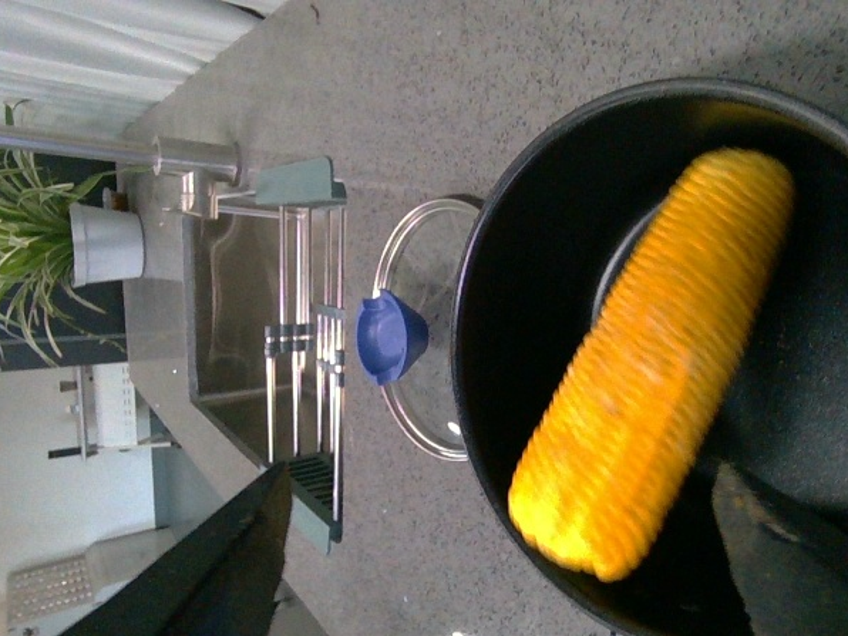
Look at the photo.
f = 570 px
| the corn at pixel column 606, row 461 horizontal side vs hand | Right. |
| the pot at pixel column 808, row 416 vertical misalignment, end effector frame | 5.3 cm down. |
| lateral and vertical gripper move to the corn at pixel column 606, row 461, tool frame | 4.4 cm to the right; 5.2 cm down. |
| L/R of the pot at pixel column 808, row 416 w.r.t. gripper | Right. |
